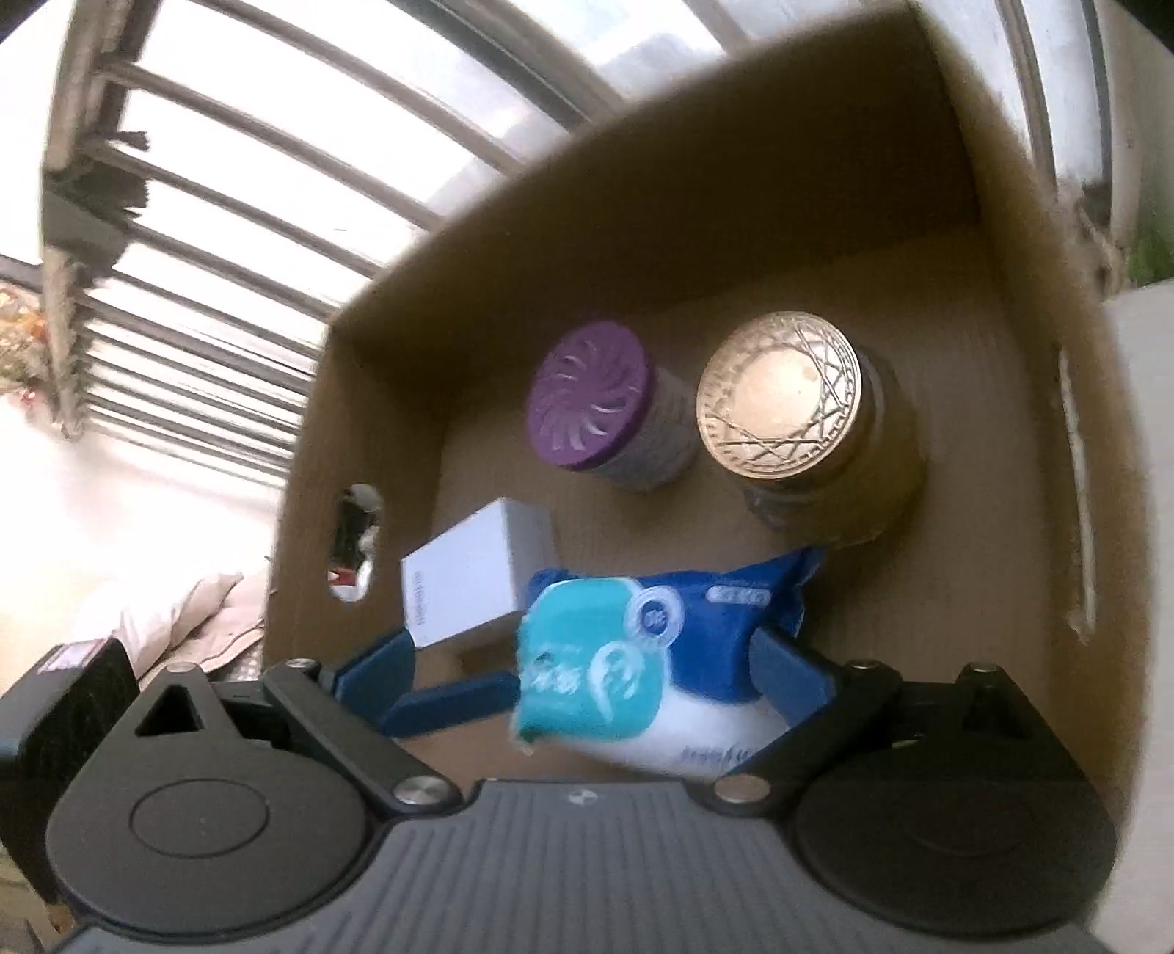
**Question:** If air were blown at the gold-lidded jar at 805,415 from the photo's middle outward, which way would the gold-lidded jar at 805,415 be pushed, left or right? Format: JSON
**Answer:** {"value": "right"}

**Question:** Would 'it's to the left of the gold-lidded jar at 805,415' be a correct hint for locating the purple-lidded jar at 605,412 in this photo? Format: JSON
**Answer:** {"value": "yes"}

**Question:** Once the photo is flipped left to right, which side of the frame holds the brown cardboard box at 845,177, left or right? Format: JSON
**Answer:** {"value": "left"}

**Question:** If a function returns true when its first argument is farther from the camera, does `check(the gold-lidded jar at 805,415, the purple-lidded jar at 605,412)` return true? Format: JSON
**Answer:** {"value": "no"}

